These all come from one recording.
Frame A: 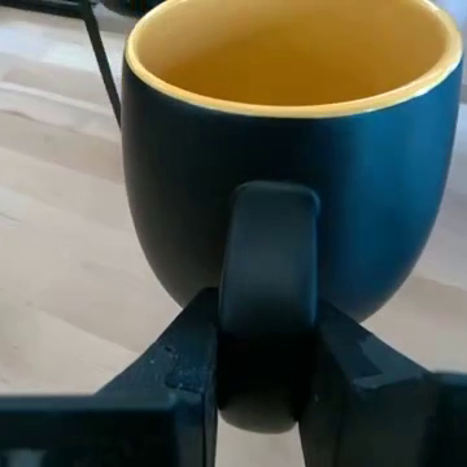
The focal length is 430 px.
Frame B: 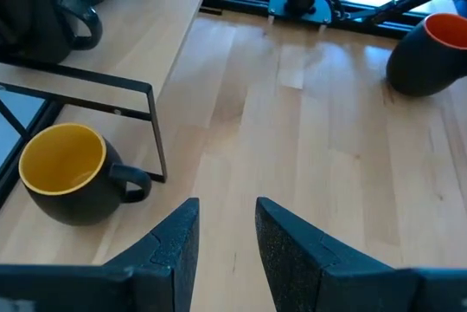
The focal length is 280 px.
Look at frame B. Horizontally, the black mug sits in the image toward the left.
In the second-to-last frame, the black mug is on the right.
